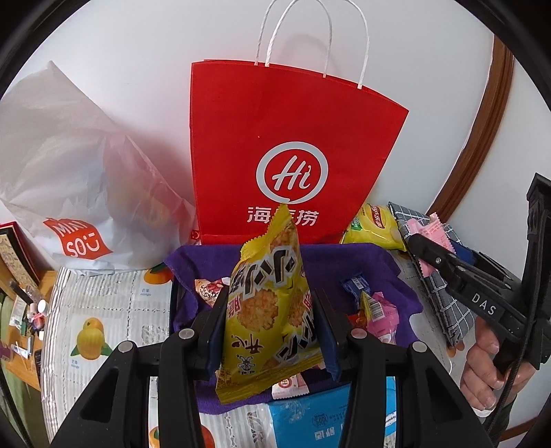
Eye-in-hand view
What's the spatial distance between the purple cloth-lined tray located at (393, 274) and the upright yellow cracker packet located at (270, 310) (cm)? 30.8 cm
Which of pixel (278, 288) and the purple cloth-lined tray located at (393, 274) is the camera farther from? The purple cloth-lined tray located at (393, 274)
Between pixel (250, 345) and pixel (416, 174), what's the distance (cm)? 55.7 cm
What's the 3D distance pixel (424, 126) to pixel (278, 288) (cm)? 49.4 cm
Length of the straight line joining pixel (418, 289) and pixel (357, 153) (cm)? 31.2 cm
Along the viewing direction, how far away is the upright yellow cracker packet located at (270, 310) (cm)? 8.3 cm
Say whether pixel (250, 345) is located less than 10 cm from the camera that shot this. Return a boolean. True
